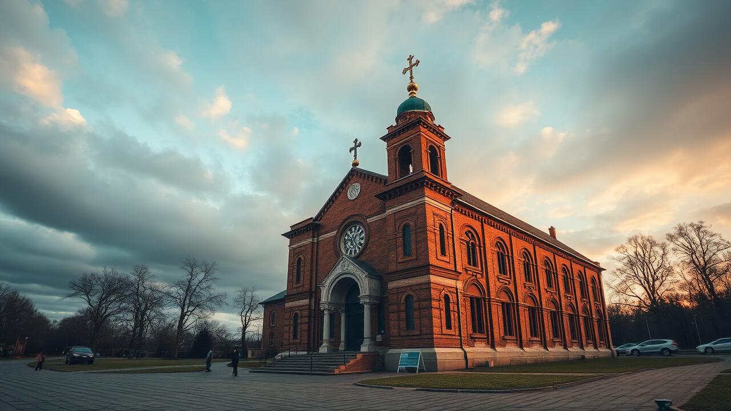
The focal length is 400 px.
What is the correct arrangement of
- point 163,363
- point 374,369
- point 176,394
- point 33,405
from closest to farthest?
point 33,405
point 176,394
point 374,369
point 163,363

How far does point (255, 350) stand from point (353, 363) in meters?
32.9

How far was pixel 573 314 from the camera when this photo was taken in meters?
36.8

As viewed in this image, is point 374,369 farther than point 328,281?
No

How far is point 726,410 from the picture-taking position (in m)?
6.68

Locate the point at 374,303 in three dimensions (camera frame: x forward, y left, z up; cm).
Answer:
(2400, -53, -586)

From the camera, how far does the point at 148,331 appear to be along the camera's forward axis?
5556 centimetres

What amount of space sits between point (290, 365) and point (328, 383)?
8.74 metres

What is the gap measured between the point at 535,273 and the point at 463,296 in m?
11.6

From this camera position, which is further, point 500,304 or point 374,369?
point 500,304

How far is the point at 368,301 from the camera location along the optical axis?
23688 millimetres

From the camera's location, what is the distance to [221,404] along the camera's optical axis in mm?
8797

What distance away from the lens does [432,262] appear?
22.2 metres

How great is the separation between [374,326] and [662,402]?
1845cm

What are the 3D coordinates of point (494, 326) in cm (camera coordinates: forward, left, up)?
(2542, -816, -769)

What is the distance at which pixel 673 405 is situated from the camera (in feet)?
24.2

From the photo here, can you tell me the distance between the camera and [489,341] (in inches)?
980

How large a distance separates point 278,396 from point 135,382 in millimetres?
8303

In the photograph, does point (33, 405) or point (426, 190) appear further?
point (426, 190)

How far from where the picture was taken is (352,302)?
26328 millimetres

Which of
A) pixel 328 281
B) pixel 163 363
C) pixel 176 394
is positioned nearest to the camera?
pixel 176 394

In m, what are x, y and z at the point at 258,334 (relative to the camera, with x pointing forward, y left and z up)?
(78.00, 20.82, -25.15)

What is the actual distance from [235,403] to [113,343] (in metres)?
77.7
